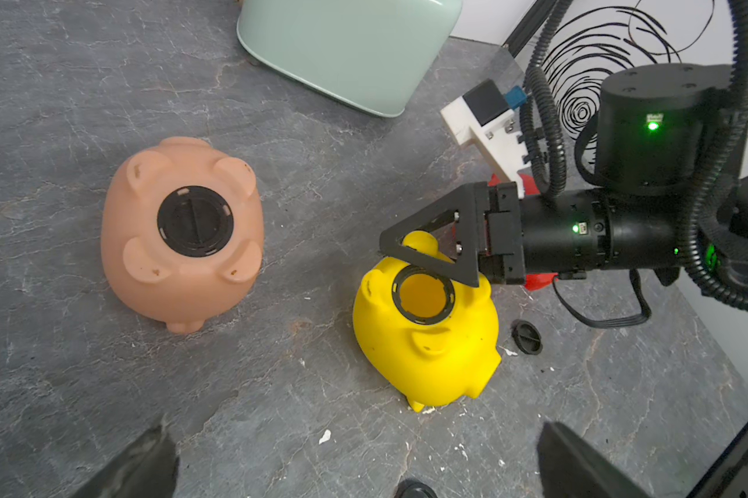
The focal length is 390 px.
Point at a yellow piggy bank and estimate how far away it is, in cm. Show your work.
Location: (426, 322)
Edge pixels: (353, 324), (498, 354)
Apparent size = sqrt((498 - 353)**2 + (354 - 324)**2) = 148 px
Physical size ~ 11.1 cm
Distance from the camera = focal length * physical size / apparent size = 390 * 11.1 / 148 = 29.2 cm
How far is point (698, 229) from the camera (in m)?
0.234
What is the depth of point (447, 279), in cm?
28.9
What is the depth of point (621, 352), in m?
0.486
